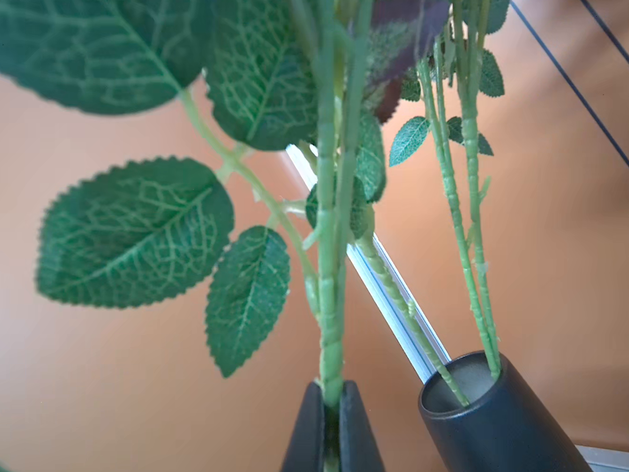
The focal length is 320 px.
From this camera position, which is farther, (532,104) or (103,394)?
(103,394)

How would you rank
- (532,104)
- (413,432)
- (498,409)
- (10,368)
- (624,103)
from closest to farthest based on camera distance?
(498,409) < (624,103) < (532,104) < (10,368) < (413,432)

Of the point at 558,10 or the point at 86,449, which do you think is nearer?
the point at 558,10

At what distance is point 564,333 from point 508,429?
24.3 centimetres

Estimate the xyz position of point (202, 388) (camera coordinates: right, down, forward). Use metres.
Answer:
(-0.133, 0.170, 0.399)

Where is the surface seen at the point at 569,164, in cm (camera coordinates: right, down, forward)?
(24.8, -6.5, 29.1)

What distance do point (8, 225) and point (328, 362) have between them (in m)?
0.452

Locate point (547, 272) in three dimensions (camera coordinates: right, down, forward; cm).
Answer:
(26.3, 3.8, 34.5)

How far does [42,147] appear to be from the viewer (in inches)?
16.16

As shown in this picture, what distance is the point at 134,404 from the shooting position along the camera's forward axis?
36.9 cm

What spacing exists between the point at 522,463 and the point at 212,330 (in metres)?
0.204

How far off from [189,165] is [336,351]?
5.8 cm

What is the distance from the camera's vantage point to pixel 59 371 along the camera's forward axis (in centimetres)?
35.3

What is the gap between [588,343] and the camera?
34.1 centimetres

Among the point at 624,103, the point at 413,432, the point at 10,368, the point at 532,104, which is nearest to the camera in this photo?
the point at 624,103

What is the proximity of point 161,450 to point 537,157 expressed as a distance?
1.615 feet

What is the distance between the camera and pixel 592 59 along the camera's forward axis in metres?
0.249

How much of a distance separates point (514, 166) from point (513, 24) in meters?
0.129

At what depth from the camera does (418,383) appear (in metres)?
0.518

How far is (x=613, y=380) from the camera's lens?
0.337 metres

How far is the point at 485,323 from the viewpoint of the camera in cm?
19.4

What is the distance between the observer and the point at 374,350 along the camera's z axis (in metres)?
0.504

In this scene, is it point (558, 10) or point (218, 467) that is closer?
point (558, 10)
